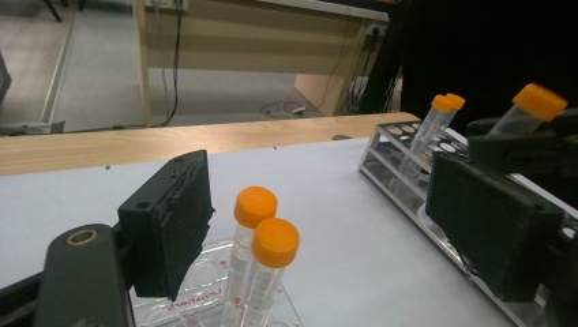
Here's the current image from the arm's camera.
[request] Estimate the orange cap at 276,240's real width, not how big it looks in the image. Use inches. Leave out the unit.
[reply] 0.8
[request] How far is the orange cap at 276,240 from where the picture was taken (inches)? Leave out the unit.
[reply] 5.1
